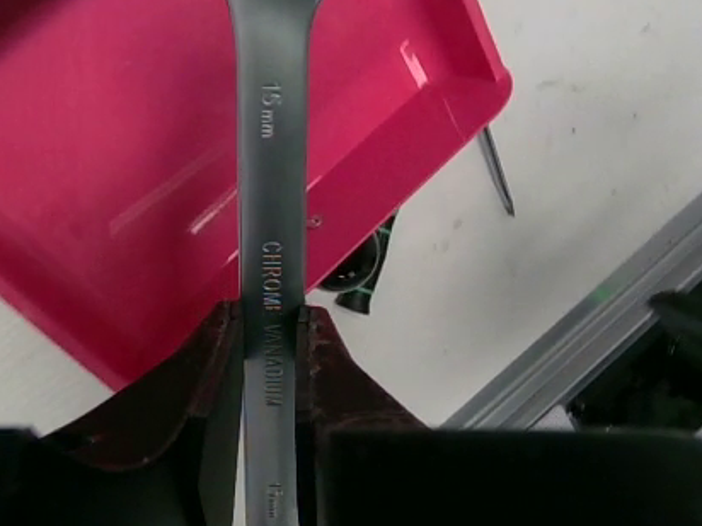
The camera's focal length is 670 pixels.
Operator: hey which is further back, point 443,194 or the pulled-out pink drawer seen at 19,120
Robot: Probably point 443,194.
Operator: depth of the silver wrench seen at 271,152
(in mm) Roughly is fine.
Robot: I'd estimate 131 millimeters.
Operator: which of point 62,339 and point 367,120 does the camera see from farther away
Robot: I'd go with point 367,120.
